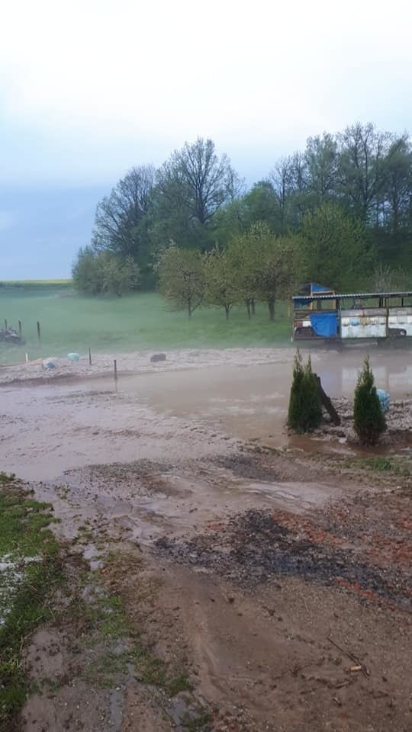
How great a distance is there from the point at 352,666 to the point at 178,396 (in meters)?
14.0

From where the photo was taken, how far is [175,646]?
201 inches

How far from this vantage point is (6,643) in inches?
202

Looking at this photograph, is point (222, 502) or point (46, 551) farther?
point (222, 502)

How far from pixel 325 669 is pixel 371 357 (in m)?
22.1

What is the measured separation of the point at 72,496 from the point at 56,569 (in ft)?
9.55

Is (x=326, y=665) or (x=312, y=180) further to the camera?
(x=312, y=180)

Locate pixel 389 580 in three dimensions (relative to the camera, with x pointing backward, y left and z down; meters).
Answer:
(-5.96, -2.10, 2.45)

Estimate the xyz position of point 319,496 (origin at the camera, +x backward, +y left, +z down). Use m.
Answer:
(-8.72, -1.90, 2.18)

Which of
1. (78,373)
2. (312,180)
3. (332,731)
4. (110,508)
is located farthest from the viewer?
(312,180)

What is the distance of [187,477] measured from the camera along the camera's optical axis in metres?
10.1

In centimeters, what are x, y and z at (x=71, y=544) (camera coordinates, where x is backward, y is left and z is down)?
(-737, 190, 252)

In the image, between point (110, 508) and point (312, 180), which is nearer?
point (110, 508)

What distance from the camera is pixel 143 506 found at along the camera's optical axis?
8758 millimetres

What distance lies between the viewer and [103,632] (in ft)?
17.4

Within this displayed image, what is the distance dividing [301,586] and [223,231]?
6429 cm

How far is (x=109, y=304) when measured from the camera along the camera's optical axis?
61.0m

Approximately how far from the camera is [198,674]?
468 centimetres

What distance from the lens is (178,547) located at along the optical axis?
7.17m

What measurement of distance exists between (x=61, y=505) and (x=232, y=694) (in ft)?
17.4

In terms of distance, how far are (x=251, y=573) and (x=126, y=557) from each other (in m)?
1.71

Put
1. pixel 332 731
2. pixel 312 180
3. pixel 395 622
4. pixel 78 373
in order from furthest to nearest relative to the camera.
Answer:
pixel 312 180 > pixel 78 373 > pixel 395 622 > pixel 332 731

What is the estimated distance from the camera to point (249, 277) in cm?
3784
